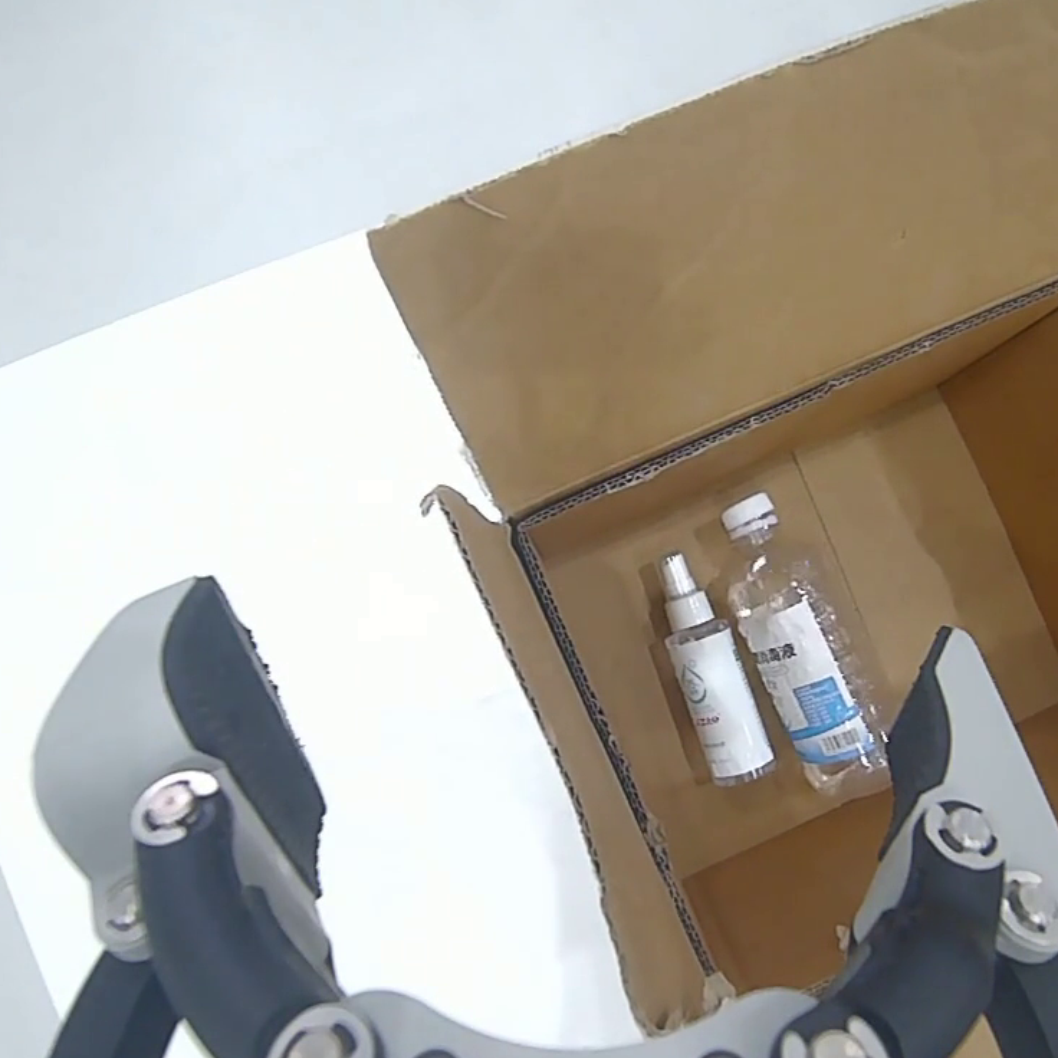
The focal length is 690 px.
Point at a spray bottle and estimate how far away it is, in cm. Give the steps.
Pixel: (713, 697)
Opposite edges: (669, 555), (747, 778)
Span in the image = √((747 - 669)² + (778 - 555)²) = 236 px
Actual span ≈ 14.0 cm
Depth = focal length · actual span / span in the image = 690 · 14.0 / 236 = 40.9 cm
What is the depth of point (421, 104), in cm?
105.9
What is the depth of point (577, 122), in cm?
107.2
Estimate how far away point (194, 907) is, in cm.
7.3
